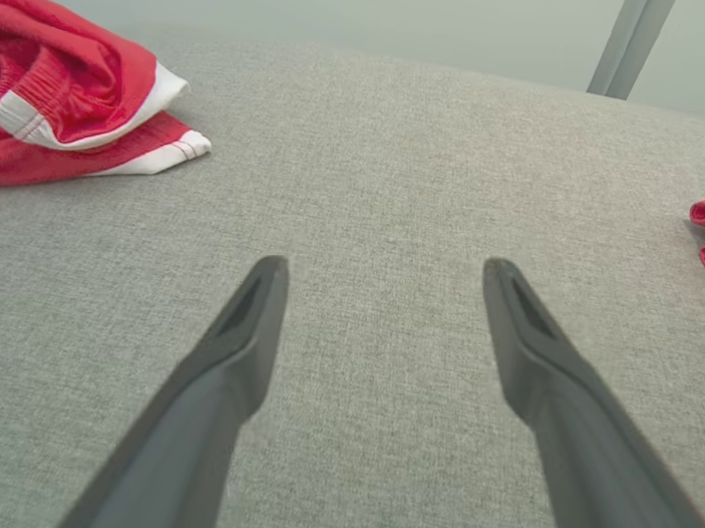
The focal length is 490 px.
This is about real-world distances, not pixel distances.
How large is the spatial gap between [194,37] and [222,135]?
0.19 metres

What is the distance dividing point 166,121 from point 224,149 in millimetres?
37

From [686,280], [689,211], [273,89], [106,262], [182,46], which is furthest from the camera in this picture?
[182,46]

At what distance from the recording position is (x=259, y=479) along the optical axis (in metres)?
0.17

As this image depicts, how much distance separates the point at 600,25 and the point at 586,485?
0.80 metres

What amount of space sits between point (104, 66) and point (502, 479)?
0.26 meters

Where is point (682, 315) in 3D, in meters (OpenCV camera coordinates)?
(0.160, 0.025, 0.228)

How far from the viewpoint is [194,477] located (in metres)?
0.07

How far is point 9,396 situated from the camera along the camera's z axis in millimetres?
180

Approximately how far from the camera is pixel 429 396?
0.19 metres

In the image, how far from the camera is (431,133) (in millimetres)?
326

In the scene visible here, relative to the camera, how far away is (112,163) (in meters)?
0.26

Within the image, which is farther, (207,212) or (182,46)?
(182,46)

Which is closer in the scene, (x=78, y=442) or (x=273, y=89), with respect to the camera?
(x=78, y=442)

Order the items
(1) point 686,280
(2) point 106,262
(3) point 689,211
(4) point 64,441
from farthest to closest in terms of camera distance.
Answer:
1. (3) point 689,211
2. (1) point 686,280
3. (2) point 106,262
4. (4) point 64,441

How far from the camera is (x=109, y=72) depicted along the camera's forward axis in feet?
0.78

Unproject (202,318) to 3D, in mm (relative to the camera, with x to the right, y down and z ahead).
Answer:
(-63, 23, 207)

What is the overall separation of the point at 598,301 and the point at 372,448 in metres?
0.13

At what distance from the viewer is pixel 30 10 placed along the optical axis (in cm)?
25.2

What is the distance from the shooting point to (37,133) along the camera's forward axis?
0.715 ft

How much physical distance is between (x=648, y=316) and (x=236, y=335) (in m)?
0.21

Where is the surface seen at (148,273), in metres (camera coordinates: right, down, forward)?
(-0.091, 0.004, 0.219)

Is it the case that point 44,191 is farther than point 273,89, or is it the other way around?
point 273,89
